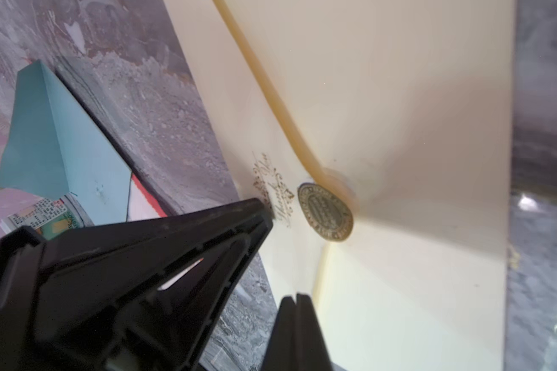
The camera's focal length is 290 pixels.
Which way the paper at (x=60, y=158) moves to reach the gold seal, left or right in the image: right.
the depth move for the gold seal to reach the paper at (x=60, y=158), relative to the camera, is farther
